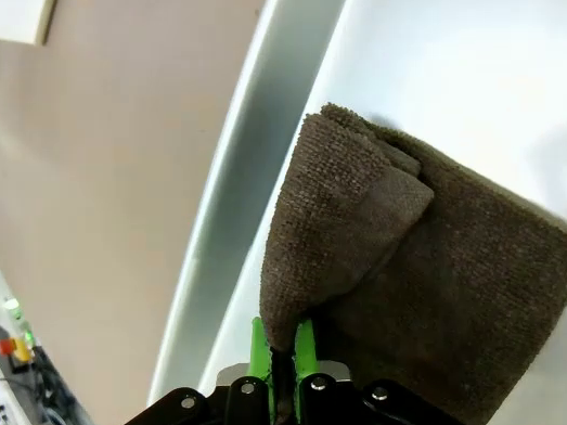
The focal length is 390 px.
Input: Tell me the distance from the viewpoint to the cloth near (430, 270). Use cm. Reply in plain English.
Output: Its depth is about 12.5 cm.
Input: Estimate how far from the lens the surface at (399, 213) is. Use cm. Reply in plain English.
Output: 12.0 cm.
Input: Depth ordering question: the surface at (208, 322) in front of the surface at (522, 301) relative to the camera?
Output: no
